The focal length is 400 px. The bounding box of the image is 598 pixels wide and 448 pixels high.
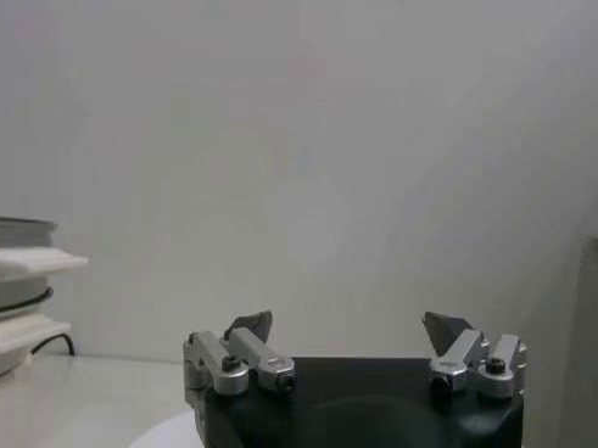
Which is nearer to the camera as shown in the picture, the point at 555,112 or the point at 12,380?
the point at 12,380

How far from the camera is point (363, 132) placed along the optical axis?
2.169ft

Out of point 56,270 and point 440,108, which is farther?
point 440,108

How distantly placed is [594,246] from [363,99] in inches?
18.54

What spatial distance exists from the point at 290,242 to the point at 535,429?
0.53m

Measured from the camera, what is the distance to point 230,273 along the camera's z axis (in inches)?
26.68

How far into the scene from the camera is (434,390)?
141 millimetres

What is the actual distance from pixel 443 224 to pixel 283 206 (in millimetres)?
272

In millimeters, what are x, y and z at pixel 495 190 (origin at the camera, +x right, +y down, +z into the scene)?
(332, -57, 649)

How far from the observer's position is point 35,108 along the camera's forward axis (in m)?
0.70

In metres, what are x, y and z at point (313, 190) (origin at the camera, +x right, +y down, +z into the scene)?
(0.026, -0.056, 0.668)

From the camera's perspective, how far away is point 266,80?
673 millimetres

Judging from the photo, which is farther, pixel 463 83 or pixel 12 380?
pixel 463 83

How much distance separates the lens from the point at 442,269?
2.154 ft

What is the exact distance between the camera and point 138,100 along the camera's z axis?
68.9cm

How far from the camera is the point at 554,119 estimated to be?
25.18 inches

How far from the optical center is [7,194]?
70.1cm

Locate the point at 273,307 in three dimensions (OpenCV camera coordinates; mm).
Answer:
(-42, 139, 673)

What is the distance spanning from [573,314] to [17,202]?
0.96 meters

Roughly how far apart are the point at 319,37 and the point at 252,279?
419 millimetres

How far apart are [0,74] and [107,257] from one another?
1.159 feet
